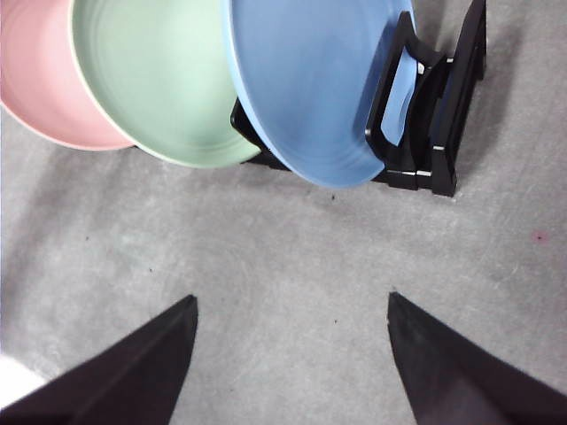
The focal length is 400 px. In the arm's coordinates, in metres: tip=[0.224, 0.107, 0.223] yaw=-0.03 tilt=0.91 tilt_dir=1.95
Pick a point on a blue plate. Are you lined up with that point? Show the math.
Blue plate: pixel (306, 85)
Where the gripper would land, going straight down: (417, 361)
Error right in the picture ≈ -0.032 m
Error up in the picture ≈ 0.171 m
Picture right, in the arm's axes = (cos(yaw), sin(yaw)) = (cos(-0.03), sin(-0.03)) = (1.000, -0.030)
Picture up, in the arm's axes = (-sin(yaw), cos(yaw)) = (0.030, 1.000)
Move = error right × picture right + error up × picture up = -0.032 × (1.000, -0.030) + 0.171 × (0.030, 1.000) = (-0.027, 0.172) m
Goal = tip + move = (0.224, 0.107) + (-0.027, 0.172) = (0.197, 0.279) m
Distance to move = √((-0.027)² + 0.172²) = 0.174 m
Lined up (within 0.02 m)? 0.174 ≥ 0.02, so no
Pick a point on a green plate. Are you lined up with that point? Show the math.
Green plate: pixel (156, 79)
Where the gripper would land, going straight down: (417, 361)
Error right in the picture ≈ -0.170 m
Error up in the picture ≈ 0.225 m
Picture right, in the arm's axes = (cos(yaw), sin(yaw)) = (cos(-0.03), sin(-0.03)) = (1.000, -0.030)
Picture up, in the arm's axes = (-sin(yaw), cos(yaw)) = (0.030, 1.000)
Move = error right × picture right + error up × picture up = -0.170 × (1.000, -0.030) + 0.225 × (0.030, 1.000) = (-0.163, 0.230) m
Goal = tip + move = (0.224, 0.107) + (-0.163, 0.230) = (0.061, 0.337) m
Distance to move = √((-0.163)² + 0.230²) = 0.282 m
Lined up (within 0.02 m)? 0.282 ≥ 0.02, so no
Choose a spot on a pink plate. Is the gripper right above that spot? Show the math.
Pink plate: pixel (40, 79)
Where the gripper would land, going straight down: (417, 361)
Error right in the picture ≈ -0.315 m
Error up in the picture ≈ 0.268 m
Picture right, in the arm's axes = (cos(yaw), sin(yaw)) = (cos(-0.03), sin(-0.03)) = (1.000, -0.030)
Picture up, in the arm's axes = (-sin(yaw), cos(yaw)) = (0.030, 1.000)
Move = error right × picture right + error up × picture up = -0.315 × (1.000, -0.030) + 0.268 × (0.030, 1.000) = (-0.307, 0.277) m
Goal = tip + move = (0.224, 0.107) + (-0.307, 0.277) = (-0.083, 0.384) m
Distance to move = √((-0.307)² + 0.277²) = 0.413 m
Lined up (within 0.02 m)? 0.413 ≥ 0.02, so no
